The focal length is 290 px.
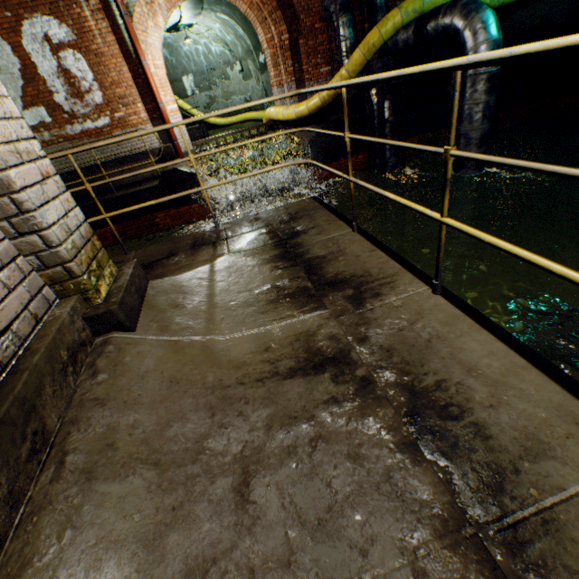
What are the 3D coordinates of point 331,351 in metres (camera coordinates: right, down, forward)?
(0.24, 0.35, 1.66)

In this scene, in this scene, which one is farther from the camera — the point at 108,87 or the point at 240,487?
the point at 108,87

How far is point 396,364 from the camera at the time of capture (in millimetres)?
1632

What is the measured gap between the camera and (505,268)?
9844 mm

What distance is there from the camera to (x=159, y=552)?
2.98 ft

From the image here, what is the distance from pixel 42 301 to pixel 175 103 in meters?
9.71

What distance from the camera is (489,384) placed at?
1.42 m

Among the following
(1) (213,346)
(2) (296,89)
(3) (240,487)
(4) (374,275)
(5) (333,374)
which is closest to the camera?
(3) (240,487)

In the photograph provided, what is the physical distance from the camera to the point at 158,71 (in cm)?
842

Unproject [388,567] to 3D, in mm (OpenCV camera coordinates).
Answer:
(305, 858, 893)

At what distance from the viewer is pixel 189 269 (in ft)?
9.05

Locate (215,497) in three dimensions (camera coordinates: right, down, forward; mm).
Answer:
(-271, 763, 1064)

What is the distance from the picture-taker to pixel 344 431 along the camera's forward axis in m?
1.26

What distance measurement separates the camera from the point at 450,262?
836cm

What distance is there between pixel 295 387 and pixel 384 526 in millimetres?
657

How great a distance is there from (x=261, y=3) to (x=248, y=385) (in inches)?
428

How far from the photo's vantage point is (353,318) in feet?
6.57

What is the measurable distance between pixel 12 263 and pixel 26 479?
0.94 m

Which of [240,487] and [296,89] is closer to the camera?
[240,487]

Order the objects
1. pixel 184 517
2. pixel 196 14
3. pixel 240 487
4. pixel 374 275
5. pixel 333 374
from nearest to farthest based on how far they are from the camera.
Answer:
pixel 184 517, pixel 240 487, pixel 333 374, pixel 374 275, pixel 196 14

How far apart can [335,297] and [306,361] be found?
753 mm

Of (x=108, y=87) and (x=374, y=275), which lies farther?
(x=108, y=87)

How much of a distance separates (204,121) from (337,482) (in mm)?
20021
